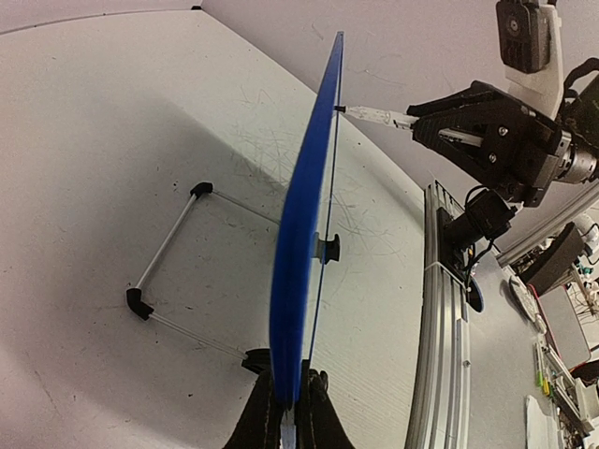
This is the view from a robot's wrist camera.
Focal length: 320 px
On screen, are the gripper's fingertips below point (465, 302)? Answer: yes
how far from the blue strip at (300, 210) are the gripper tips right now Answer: approx 2.6 inches
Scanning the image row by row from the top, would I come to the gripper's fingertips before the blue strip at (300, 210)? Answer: no
